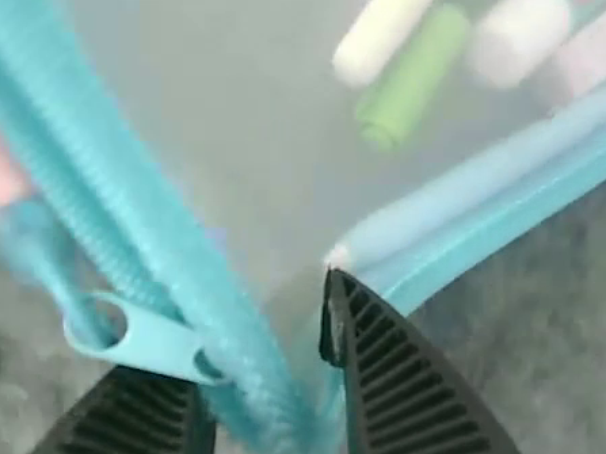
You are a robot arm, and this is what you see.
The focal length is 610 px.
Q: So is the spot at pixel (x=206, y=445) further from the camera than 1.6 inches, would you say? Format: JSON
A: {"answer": true}
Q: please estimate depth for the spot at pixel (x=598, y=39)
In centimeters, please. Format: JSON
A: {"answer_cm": 16.7}
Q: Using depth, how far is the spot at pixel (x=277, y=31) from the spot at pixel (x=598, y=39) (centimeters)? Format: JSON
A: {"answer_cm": 9.0}
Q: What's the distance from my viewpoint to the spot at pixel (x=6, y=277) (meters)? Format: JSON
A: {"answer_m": 0.167}
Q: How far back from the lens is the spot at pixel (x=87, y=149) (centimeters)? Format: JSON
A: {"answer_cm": 8.4}
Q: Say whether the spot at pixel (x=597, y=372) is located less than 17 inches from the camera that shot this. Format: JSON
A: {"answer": true}
